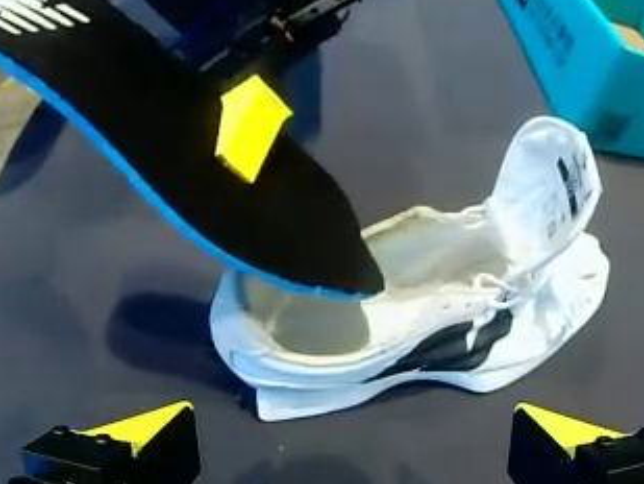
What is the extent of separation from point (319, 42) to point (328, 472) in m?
0.264

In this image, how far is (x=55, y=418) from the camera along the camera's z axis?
0.896 ft

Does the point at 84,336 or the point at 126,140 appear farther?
the point at 84,336

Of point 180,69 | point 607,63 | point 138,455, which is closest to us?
point 138,455

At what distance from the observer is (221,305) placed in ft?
0.730

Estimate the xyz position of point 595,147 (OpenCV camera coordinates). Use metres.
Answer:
(0.300, -0.108, 0.411)

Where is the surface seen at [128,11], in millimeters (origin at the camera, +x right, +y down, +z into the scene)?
(-313, -364, 580)

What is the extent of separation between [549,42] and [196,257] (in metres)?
0.463

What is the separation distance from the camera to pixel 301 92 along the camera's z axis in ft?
1.492

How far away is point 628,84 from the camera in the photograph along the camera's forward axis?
0.332 meters

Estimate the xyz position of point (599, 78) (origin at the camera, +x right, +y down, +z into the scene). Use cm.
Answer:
(26.8, -16.4, 34.7)

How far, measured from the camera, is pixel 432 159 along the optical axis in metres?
0.403

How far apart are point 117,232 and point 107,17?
25.8 cm

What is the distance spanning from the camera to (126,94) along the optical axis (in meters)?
0.128

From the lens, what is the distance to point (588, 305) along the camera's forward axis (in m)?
0.267

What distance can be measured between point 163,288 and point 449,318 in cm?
22.4

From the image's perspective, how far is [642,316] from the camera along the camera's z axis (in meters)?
0.313

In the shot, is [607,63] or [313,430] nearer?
[313,430]

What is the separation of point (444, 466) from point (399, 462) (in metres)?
0.032

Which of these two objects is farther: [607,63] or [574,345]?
[607,63]

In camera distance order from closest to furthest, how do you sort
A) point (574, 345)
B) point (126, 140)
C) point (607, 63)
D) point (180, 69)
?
1. point (126, 140)
2. point (180, 69)
3. point (574, 345)
4. point (607, 63)

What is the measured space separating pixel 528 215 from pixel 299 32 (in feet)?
0.533

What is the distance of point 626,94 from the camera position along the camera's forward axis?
0.343 m
